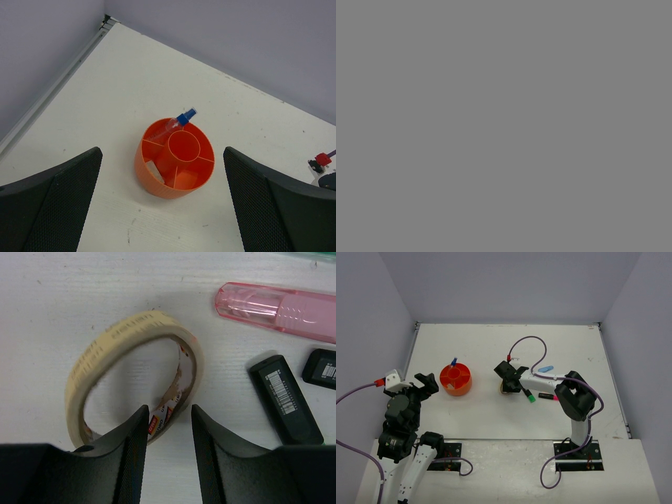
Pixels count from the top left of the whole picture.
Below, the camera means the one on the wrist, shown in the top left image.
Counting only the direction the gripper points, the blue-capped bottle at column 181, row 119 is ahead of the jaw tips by 0.200 m.
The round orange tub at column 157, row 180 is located 0.215 m from the end effector's fingertips.
